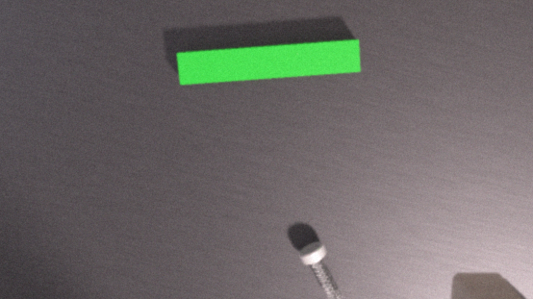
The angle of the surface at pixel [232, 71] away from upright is 90°.
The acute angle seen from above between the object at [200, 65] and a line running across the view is 5°.
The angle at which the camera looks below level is 78°.
